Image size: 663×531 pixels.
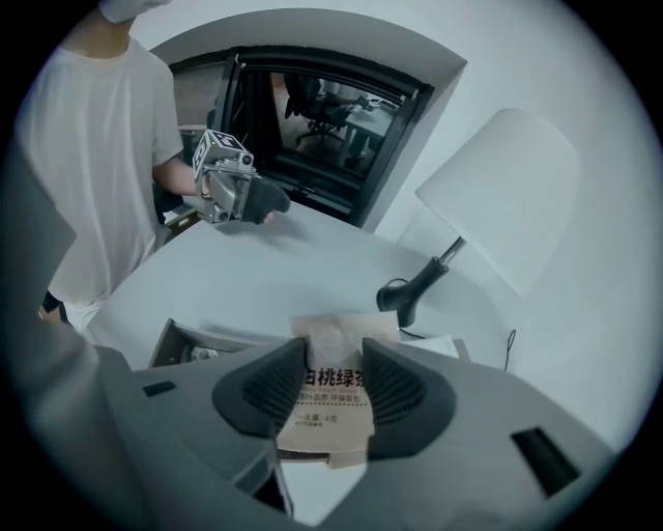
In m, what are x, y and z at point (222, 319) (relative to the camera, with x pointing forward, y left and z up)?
(0.187, 0.155, -0.078)

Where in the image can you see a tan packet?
(333, 399)

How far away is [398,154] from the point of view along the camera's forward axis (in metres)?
0.56

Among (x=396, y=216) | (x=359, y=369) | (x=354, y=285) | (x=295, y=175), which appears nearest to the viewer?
(x=359, y=369)

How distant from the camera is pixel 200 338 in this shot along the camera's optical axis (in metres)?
0.13

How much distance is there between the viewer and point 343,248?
1.332ft

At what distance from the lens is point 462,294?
1.501 ft

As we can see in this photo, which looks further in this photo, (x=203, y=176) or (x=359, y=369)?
(x=203, y=176)

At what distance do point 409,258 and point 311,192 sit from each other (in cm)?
93.7

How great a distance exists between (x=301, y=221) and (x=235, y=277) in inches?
10.09

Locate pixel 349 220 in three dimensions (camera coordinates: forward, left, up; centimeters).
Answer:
(83.2, -9.4, 23.9)

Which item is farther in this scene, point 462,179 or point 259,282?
point 259,282

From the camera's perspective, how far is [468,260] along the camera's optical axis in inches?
20.69

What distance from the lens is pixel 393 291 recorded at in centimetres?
29.9

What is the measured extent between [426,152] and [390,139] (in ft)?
0.98

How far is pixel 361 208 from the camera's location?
2.527 ft

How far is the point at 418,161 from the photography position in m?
0.36

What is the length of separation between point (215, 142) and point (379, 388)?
354mm
